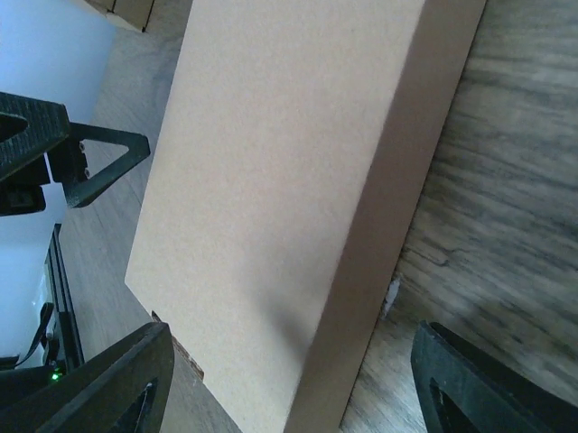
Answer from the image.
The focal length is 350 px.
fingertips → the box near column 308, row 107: 0.069 meters
